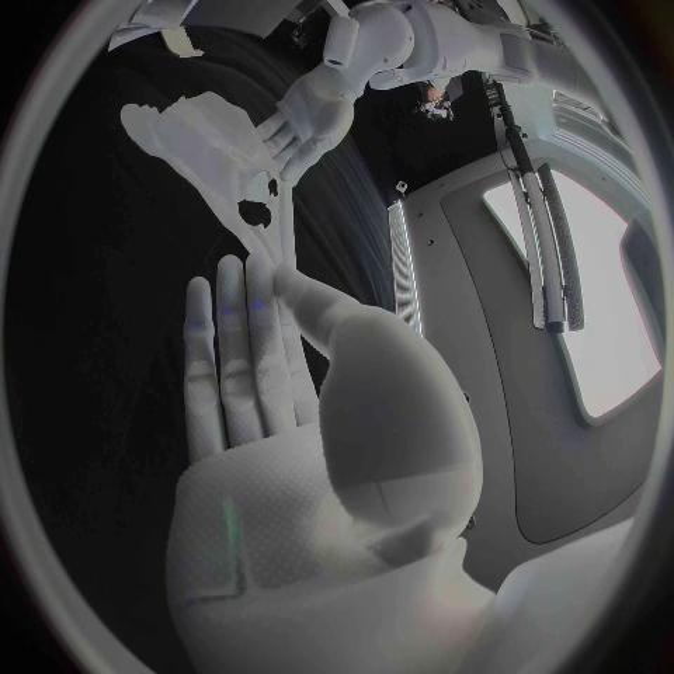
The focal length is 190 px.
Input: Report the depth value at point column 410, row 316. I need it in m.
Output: Looks like 1.572 m.
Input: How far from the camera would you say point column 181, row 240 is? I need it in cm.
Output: 35.3 cm or so.
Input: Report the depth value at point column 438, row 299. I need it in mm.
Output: I'd say 1464 mm.
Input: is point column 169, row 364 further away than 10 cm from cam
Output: Yes.
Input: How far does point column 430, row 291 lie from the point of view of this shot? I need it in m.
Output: That's 1.559 m.
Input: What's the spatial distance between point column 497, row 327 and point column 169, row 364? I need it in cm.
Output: approx 166.7 cm
